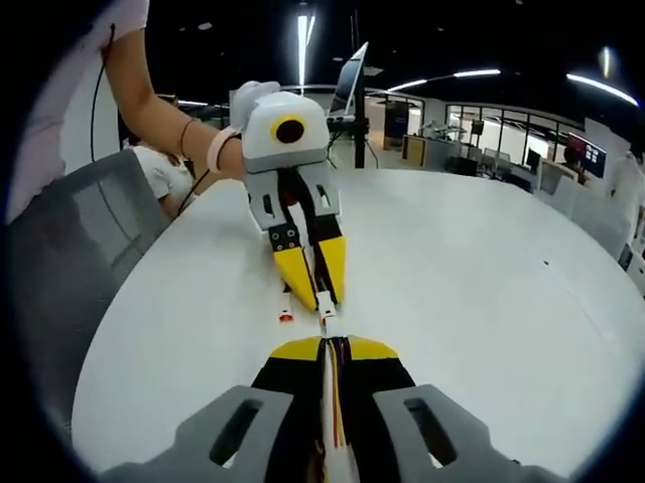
Does the photo show a small red-ended connector? yes
